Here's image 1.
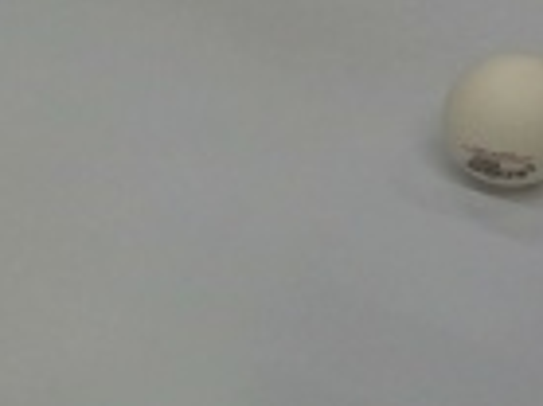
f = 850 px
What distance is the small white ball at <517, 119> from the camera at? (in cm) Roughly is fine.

25

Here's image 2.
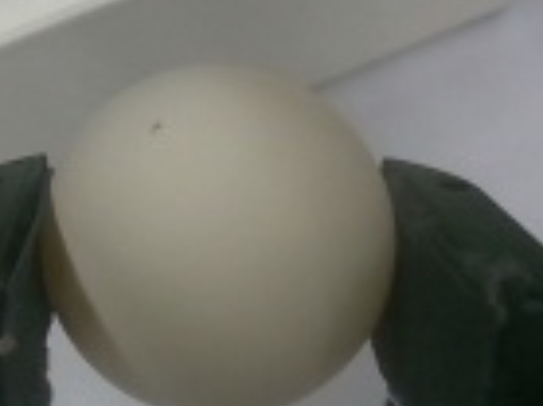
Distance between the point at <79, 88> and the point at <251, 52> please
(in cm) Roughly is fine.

6

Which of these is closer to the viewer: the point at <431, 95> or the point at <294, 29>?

point at <294, 29>

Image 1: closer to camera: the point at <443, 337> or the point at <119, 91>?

point at <443, 337>

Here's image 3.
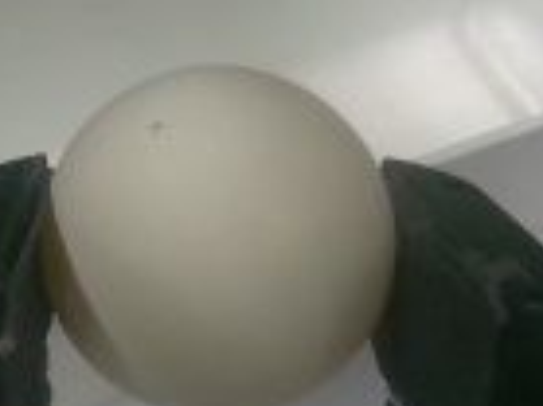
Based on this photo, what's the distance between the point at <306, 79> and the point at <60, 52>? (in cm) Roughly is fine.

10

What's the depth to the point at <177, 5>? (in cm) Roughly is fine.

25

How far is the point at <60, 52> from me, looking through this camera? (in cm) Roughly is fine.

24

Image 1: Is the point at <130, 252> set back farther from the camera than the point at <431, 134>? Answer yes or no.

No

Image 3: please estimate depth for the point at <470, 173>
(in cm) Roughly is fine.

21

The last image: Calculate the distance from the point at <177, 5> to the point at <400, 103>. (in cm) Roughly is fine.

10

